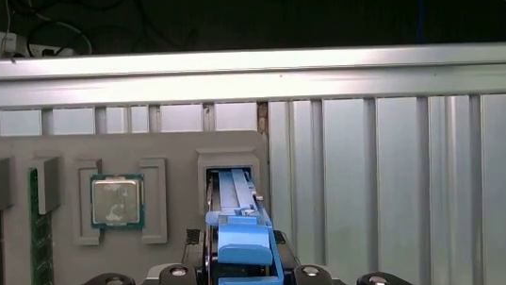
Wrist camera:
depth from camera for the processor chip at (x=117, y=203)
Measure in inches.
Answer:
The processor chip at (x=117, y=203) sits about 10 in away.
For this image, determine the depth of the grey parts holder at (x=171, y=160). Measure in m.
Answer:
I'd say 0.27 m.
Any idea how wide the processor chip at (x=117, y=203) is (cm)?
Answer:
It's about 4 cm across.
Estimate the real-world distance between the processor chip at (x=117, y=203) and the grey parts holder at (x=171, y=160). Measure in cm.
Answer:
Approximately 5 cm.
